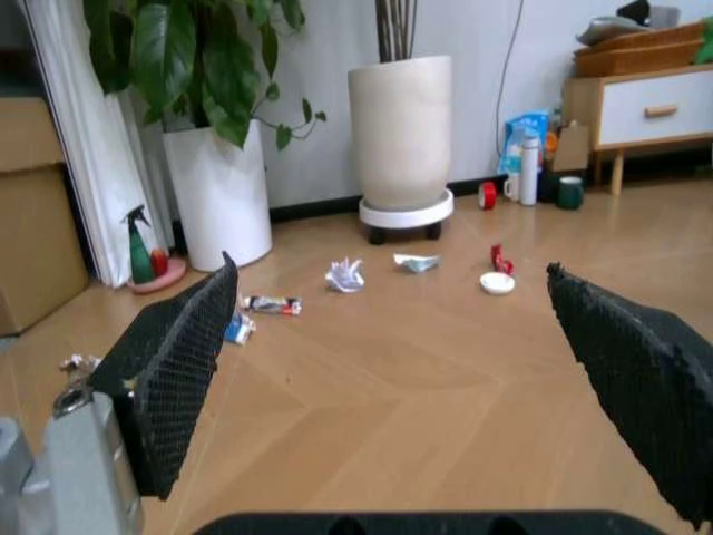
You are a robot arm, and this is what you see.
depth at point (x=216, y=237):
4.5 feet.
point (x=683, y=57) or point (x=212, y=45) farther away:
Point (x=683, y=57).
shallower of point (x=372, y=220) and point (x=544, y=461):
Point (x=544, y=461).
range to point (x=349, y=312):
3.4 feet.
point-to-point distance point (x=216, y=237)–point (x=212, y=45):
1.7 feet.
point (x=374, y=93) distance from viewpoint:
4.1 feet.
